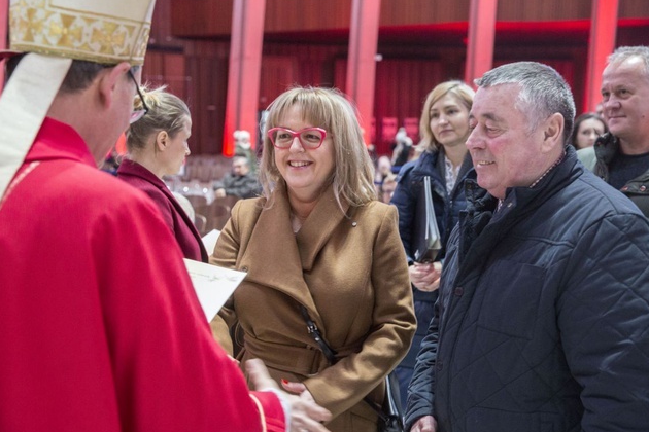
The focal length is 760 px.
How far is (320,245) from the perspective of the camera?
81.8 inches

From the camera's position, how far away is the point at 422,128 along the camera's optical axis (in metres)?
3.56

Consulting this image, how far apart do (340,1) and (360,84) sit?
383 centimetres

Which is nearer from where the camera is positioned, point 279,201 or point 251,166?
point 279,201

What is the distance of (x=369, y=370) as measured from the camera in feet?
6.46

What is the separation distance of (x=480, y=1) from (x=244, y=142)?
25.7ft

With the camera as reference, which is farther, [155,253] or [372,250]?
[372,250]

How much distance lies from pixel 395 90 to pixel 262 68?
3599mm

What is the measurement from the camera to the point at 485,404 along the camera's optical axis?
1.66 metres

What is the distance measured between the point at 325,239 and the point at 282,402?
0.81 meters

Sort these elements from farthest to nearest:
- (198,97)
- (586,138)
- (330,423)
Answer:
(198,97)
(586,138)
(330,423)

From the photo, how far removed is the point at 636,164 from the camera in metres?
2.54

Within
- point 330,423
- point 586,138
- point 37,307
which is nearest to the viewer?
point 37,307

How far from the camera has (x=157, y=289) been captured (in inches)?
41.5

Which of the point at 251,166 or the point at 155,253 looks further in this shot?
the point at 251,166

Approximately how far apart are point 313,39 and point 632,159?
17567 millimetres

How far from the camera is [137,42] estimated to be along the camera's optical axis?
1.18 meters

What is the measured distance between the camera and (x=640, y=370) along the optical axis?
4.80ft

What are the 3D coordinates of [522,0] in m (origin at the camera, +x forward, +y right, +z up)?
(15.60, 4.05, 4.41)

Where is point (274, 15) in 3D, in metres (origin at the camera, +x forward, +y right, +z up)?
(18.10, -1.18, 4.74)

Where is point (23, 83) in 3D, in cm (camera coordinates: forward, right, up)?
(109, -43, 19)

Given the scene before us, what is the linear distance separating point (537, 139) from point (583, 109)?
1673 centimetres

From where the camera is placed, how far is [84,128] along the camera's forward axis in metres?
1.13
